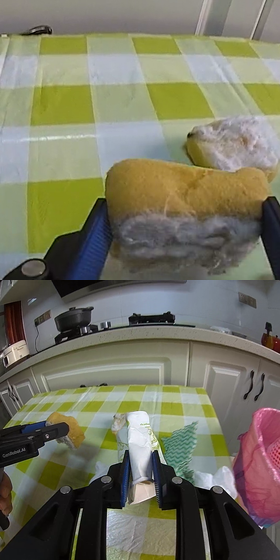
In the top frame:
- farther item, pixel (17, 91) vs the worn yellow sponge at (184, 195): Pixel (17, 91)
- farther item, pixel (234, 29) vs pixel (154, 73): Pixel (234, 29)
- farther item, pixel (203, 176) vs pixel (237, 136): Pixel (237, 136)
